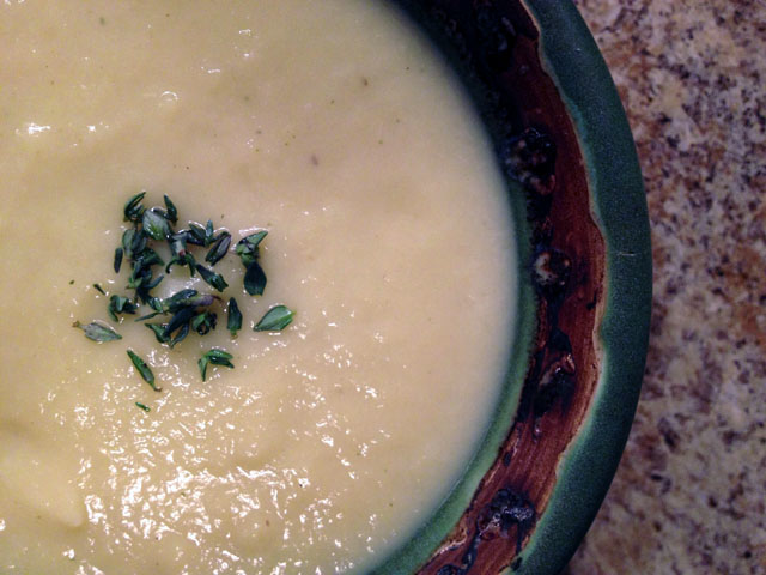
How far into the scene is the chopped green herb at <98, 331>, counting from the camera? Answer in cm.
Roughly 17.3 cm.

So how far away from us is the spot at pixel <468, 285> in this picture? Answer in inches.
The spot at pixel <468, 285> sits about 7.0 in away.

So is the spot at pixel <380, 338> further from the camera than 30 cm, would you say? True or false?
false

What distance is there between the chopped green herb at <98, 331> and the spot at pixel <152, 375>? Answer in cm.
They're about 1.1 cm apart.

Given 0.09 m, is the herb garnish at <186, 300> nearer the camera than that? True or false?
false

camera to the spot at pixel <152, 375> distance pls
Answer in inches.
Around 6.9 in.

